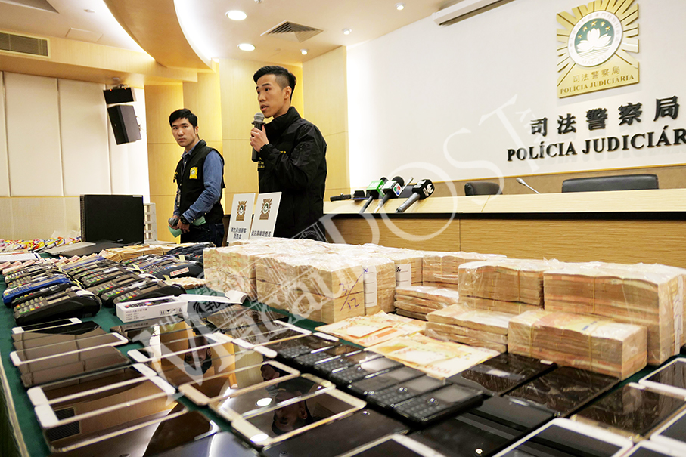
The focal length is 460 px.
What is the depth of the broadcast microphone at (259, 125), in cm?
222.0
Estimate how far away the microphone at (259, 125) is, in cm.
222.0
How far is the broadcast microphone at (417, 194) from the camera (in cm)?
261.7
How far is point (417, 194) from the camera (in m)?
2.584
